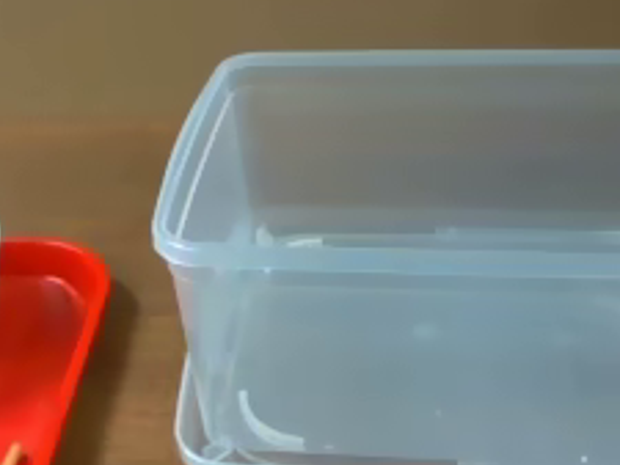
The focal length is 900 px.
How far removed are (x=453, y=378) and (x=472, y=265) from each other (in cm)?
5.3

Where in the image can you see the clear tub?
[610,282]

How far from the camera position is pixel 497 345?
0.30 meters

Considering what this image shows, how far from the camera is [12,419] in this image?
371 millimetres

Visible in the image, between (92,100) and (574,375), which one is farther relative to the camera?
(92,100)

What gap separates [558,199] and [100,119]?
0.33 metres

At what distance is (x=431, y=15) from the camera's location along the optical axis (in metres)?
0.59

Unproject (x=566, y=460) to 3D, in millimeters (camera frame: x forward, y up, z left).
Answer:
(337, -82, -92)

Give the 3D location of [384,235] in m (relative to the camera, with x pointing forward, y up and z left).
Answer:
(0.481, 0.000, -0.039)

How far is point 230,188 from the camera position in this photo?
1.325ft

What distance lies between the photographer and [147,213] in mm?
519

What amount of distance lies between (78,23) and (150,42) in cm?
5.1

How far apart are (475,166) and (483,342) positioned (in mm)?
169

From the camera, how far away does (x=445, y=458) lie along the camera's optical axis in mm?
342

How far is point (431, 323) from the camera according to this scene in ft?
0.98

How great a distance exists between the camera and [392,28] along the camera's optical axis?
1.956 feet

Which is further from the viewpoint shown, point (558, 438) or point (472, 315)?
point (558, 438)

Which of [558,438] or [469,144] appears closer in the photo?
[558,438]
